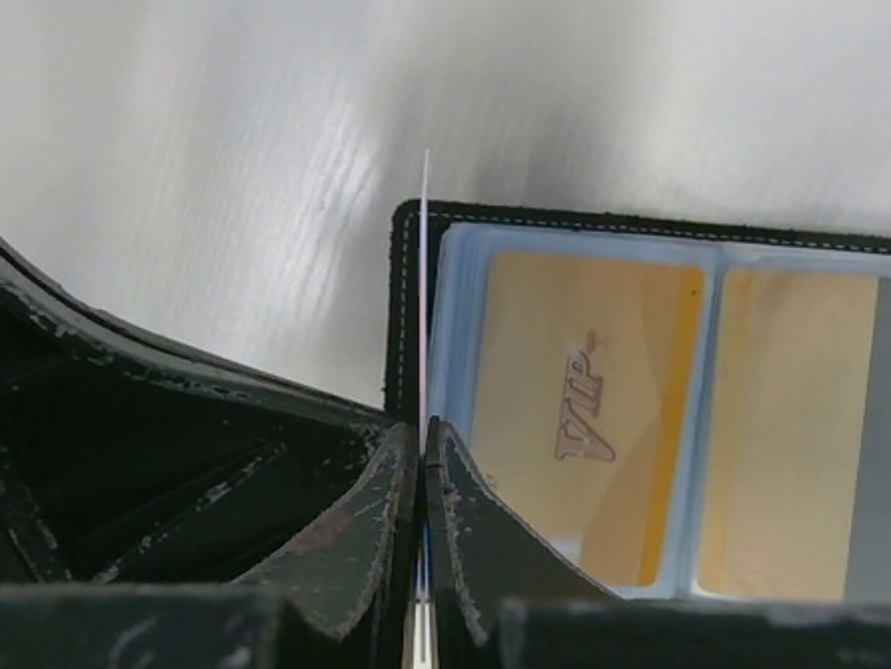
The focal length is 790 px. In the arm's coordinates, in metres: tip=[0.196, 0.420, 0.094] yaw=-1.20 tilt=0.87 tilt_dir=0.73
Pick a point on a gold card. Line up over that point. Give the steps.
Gold card: at (590, 342)
Spot straight below the gripper: (501, 404)
Offset right in the image ≈ 0.020 m
Offset up in the image ≈ 0.015 m
Image right, in the arm's axes = (cos(yaw), sin(yaw)) = (cos(-1.20), sin(-1.20)) = (0.362, -0.932)
Image up, in the arm's axes = (-sin(yaw), cos(yaw)) = (0.932, 0.362)
Move = offset right · image right + offset up · image up = 0.020 · (0.362, -0.932) + 0.015 · (0.932, 0.362) = (0.021, -0.013) m
Goal = tip + move = (0.196, 0.420) + (0.021, -0.013) = (0.217, 0.407) m
Length of the move = √(0.021² + (-0.013)²) = 0.025 m
Lined up already (within 0.02 m)? 0.025 ≥ 0.02, so no
